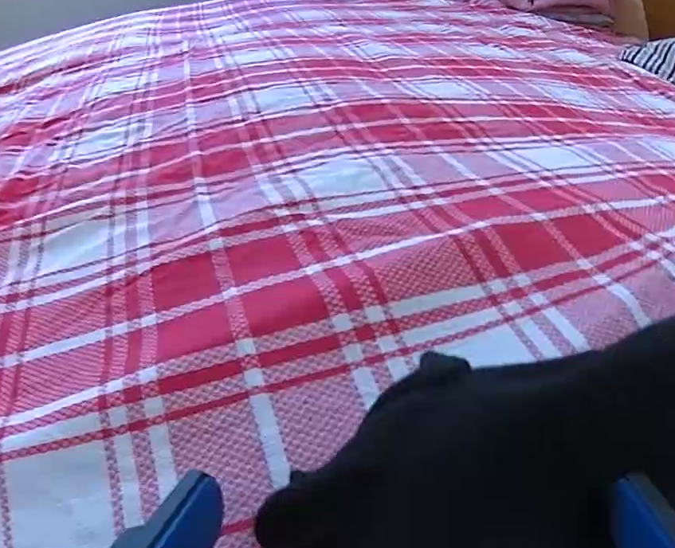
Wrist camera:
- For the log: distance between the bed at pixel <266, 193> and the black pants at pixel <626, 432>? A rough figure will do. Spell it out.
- two hundred thirty-two millimetres
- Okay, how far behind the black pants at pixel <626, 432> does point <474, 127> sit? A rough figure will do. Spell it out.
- two hundred seventy-six millimetres
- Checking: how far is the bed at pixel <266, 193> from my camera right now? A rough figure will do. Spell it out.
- two hundred eighty-two millimetres
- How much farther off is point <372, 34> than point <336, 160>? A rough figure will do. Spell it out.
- three hundred fifty-three millimetres
